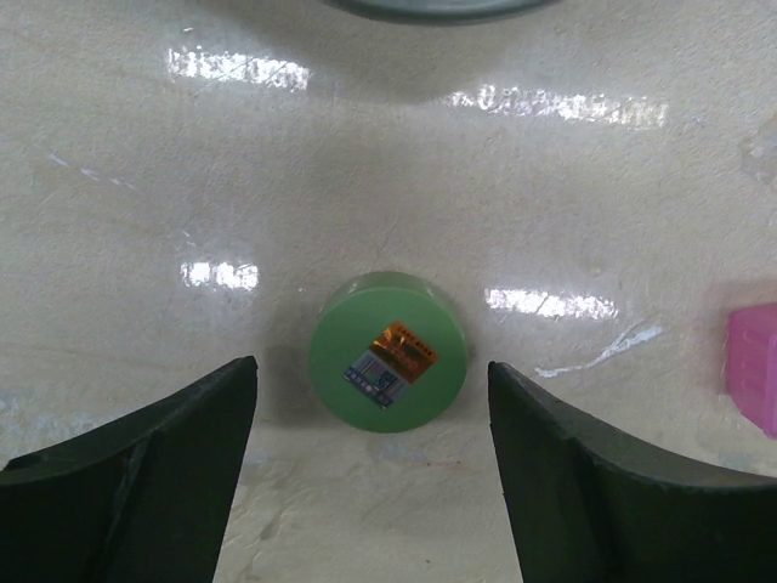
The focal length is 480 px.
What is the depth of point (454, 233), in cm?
15.2
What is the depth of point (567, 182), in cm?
14.9
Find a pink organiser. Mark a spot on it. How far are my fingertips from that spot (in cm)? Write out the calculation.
Where the fingertips would meet: pixel (370, 373), depth ≈ 14.8 cm
Pink organiser: pixel (750, 364), depth ≈ 15.2 cm
Forward = object depth − fingertip depth = 15.2 − 14.8 = 0.4 cm
Right of the fingertips ≈ 12.3 cm
Down from the fingertips ≈ -0.2 cm
Total distance = √(forward² + right² + down²) = √(0.4² + 12.3² + (-0.2)²) = 12.3 cm
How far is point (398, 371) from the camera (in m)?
0.144
